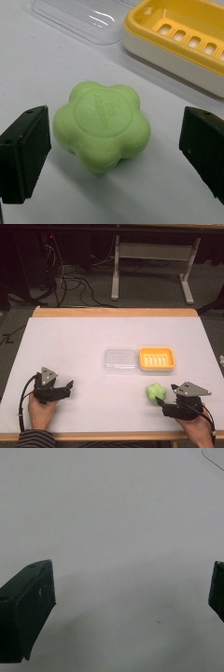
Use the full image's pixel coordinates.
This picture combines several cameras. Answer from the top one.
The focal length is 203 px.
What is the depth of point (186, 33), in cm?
22.1
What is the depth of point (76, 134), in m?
0.125
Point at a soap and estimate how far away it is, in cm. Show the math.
Position in the image: (101, 125)
Opposite edges: (71, 91), (135, 155)
Size in pixels = √((135 - 71)² + (155 - 91)²) = 91 px
True size ≈ 6.1 cm
Distance from the camera = focal length · true size / size in pixels = 203 · 6.1 / 91 = 13.6 cm
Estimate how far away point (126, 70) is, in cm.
20.0
